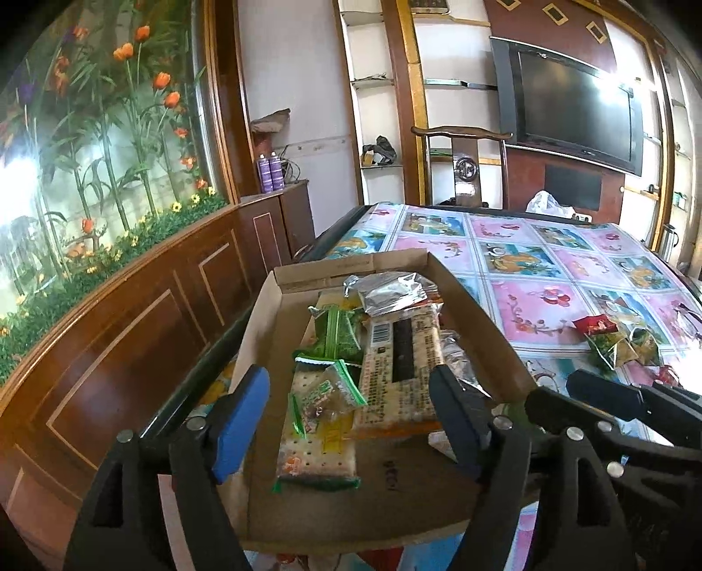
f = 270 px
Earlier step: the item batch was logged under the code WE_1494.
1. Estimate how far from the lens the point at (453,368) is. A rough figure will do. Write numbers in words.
Eighteen centimetres
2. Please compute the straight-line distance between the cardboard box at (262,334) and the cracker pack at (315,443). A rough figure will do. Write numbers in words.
Thirteen centimetres
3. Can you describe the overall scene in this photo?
A gripper is held over an open box of wrapped snacks on a table with a colourful patterned cover. Behind it are a wooden chair, white shelving and a wall-mounted television. On the left, a display of orange flowers and greenery sits above dark panelling.
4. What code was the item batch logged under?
WE_1494
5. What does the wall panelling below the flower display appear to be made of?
It appears to be made of dark, polished wood.
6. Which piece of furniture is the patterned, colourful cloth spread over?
Table
